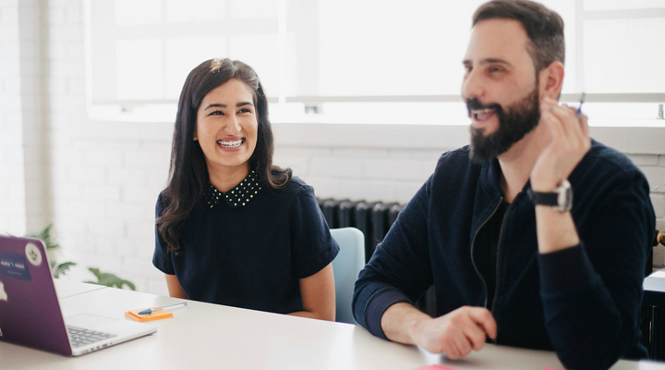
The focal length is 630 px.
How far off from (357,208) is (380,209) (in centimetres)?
10

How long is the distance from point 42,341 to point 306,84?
5.70ft

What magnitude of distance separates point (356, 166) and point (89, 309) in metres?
1.38

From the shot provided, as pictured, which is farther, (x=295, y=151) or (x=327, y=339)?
(x=295, y=151)

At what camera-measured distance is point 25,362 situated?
118cm

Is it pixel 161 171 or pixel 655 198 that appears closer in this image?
pixel 655 198

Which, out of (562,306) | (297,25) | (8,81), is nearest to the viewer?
(562,306)

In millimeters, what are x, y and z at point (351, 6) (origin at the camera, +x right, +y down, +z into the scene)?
(78, -730, 2582)

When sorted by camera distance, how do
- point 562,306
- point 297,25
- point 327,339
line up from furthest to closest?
point 297,25 → point 327,339 → point 562,306

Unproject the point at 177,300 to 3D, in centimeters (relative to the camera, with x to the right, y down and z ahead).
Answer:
(-38, 28, 155)

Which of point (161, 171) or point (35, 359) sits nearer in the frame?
point (35, 359)

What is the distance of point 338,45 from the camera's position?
104 inches

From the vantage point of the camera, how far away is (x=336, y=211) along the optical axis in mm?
2600

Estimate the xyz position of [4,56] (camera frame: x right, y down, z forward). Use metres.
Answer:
(-1.78, -0.69, 3.40)

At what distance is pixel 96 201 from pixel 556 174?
2851mm

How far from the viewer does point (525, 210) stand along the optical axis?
1257 millimetres

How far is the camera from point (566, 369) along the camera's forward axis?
1068 millimetres

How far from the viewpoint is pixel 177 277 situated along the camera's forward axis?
1.86 m

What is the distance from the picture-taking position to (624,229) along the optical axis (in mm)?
1101

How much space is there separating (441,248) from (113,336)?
2.38ft

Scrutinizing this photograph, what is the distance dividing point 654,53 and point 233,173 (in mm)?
1428

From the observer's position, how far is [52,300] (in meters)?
1.15

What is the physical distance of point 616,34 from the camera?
2.12 m
